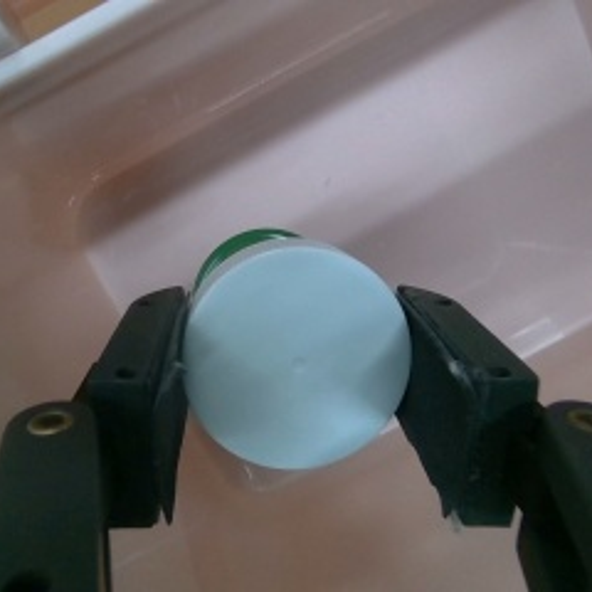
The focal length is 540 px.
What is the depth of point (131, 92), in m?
0.19
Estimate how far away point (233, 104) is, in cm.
19.3
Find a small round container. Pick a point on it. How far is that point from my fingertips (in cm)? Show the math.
Where the fingertips would meet: at (285, 331), depth ≈ 11.4 cm
Small round container: at (294, 353), depth ≈ 9.2 cm
Ahead = object depth − fingertip depth = 9.2 − 11.4 = -2.2 cm
Right of the fingertips ≈ 0.0 cm
Down from the fingertips ≈ 0.2 cm
Straight-line distance = √(ahead² + right² + down²) = √((-2.2)² + 0.0² + 0.2²) = 2.2 cm
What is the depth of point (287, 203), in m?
0.20
